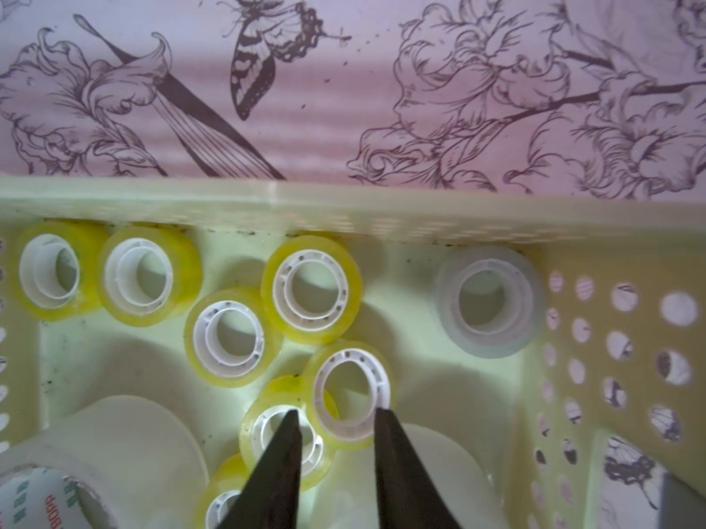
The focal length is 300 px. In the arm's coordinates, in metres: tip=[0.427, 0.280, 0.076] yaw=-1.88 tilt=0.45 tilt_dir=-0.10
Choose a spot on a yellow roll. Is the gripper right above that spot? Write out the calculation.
Yellow roll: at (51, 241)
Spot straight below the gripper: (351, 365)
Error right in the picture ≈ -0.159 m
Error up in the picture ≈ 0.057 m
Picture right, in the arm's axes = (cos(yaw), sin(yaw)) = (cos(-1.88), sin(-1.88)) = (-0.304, -0.953)
Picture up, in the arm's axes = (-sin(yaw), cos(yaw)) = (0.953, -0.304)
Move = error right × picture right + error up × picture up = -0.159 × (-0.304, -0.953) + 0.057 × (0.953, -0.304) = (0.103, 0.134) m
New position = tip + move = (0.427, 0.280) + (0.103, 0.134) = (0.530, 0.414) m
Length of the move = √(0.103² + 0.134²) = 0.169 m
Lined up (within 0.02 m)? 0.169 ≥ 0.02, so no
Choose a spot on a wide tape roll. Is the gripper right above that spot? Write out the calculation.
Wide tape roll: at (163, 245)
Spot straight below the gripper: (351, 365)
Error right in the picture ≈ -0.094 m
Error up in the picture ≈ 0.056 m
Picture right, in the arm's axes = (cos(yaw), sin(yaw)) = (cos(-1.88), sin(-1.88)) = (-0.304, -0.953)
Picture up, in the arm's axes = (-sin(yaw), cos(yaw)) = (0.953, -0.304)
Move = error right × picture right + error up × picture up = -0.094 × (-0.304, -0.953) + 0.056 × (0.953, -0.304) = (0.082, 0.073) m
New position = tip + move = (0.427, 0.280) + (0.082, 0.073) = (0.509, 0.353) m
Length of the move = √(0.082² + 0.073²) = 0.110 m
Lined up (within 0.02 m)? 0.110 ≥ 0.02, so no
